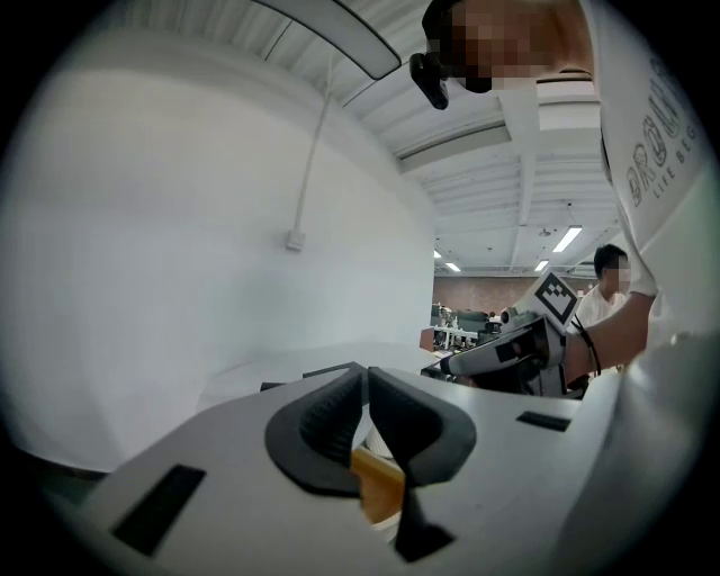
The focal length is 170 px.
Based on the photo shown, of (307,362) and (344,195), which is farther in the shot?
(344,195)

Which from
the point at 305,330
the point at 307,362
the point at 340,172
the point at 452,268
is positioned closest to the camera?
the point at 307,362

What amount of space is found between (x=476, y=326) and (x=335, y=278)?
148.34 inches

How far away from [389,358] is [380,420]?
35.81 inches

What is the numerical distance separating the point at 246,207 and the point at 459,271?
590.1 cm

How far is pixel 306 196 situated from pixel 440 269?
5.211 m

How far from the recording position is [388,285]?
4.750 feet

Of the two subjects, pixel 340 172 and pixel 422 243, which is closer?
pixel 340 172

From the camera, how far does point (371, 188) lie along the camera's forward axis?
49.49 inches

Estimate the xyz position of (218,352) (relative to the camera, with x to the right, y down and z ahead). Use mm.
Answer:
(-594, 281, 555)

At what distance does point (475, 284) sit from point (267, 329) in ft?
20.810

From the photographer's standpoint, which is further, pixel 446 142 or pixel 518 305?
pixel 446 142

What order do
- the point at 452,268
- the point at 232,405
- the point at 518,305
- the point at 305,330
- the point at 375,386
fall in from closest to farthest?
the point at 232,405 < the point at 375,386 < the point at 518,305 < the point at 305,330 < the point at 452,268

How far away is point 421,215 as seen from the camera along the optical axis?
196.2 centimetres

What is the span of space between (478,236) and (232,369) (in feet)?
14.269

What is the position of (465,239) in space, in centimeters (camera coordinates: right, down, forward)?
(236.8, -106.2, 346.4)

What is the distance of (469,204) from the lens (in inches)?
86.21

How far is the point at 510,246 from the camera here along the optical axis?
3335mm

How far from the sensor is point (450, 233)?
124.02 inches

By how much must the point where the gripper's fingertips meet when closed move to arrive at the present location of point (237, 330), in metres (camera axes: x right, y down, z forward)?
(-0.538, 0.139, 0.511)

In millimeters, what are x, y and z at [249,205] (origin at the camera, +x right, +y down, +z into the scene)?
(-503, -359, 637)

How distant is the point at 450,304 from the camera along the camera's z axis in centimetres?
543.4

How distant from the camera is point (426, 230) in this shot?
2.104 meters

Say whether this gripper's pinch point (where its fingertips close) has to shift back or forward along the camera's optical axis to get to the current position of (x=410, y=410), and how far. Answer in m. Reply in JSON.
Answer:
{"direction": "back", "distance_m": 0.043}

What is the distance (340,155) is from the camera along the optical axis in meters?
1.006

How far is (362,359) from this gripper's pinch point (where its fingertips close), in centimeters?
82.9

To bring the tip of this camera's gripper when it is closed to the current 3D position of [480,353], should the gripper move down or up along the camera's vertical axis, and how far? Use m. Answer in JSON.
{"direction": "down", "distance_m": 0.020}
